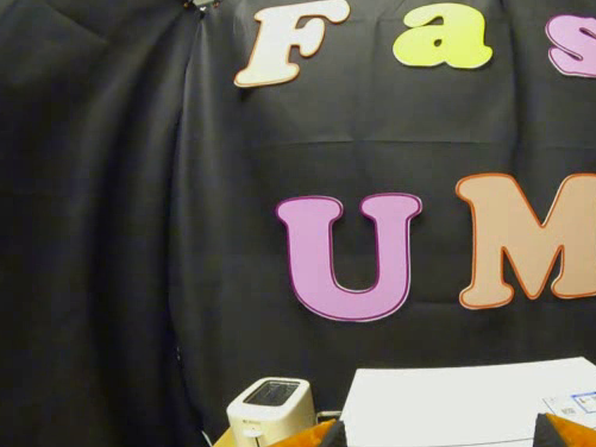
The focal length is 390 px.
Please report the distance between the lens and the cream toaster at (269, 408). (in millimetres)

It's 571 mm away.

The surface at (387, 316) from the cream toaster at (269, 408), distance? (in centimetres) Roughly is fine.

Somewhere around 32 cm.

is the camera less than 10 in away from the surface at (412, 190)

No.

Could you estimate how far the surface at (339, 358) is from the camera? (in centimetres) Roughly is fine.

The depth is 77 cm.

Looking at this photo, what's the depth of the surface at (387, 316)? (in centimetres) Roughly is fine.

The camera is 73 cm from the surface at (387, 316).

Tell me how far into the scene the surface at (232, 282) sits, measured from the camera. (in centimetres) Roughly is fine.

Approximately 85 cm.

